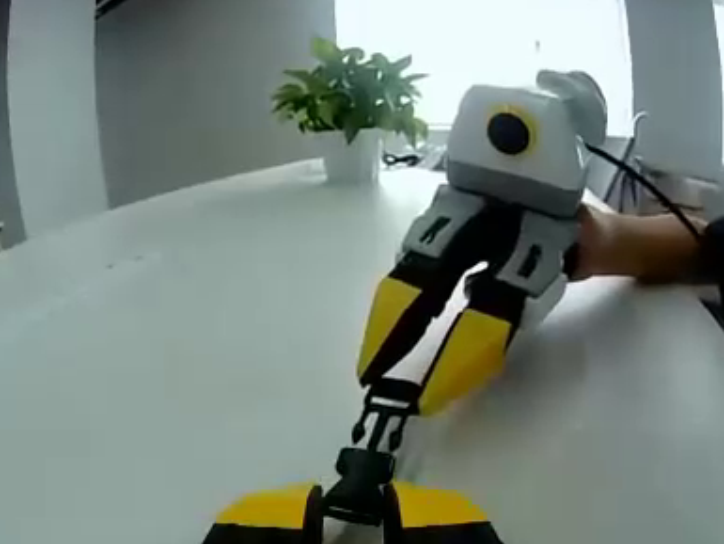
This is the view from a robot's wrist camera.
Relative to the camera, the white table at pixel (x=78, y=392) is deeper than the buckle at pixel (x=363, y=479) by 0.057 m.
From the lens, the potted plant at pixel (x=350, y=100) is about 0.911 m away.
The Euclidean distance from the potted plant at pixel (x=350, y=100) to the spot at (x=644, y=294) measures 0.802 m.
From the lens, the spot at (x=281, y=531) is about 0.074 m away.
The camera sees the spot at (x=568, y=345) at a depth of 0.233 m.
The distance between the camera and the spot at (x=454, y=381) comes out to 0.148 m.
